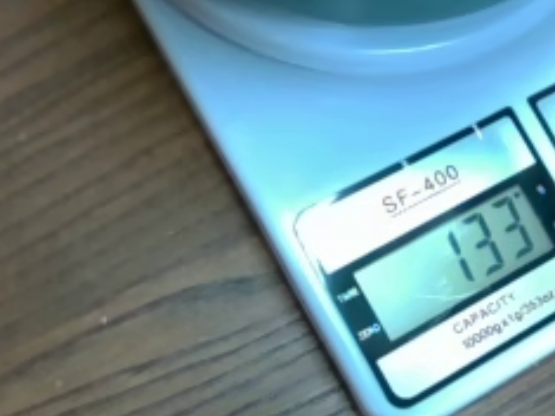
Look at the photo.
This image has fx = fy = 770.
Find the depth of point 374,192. It's 0.199 m away.
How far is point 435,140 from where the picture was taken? 0.202 m from the camera.
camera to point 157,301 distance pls Estimated at 0.212 m.
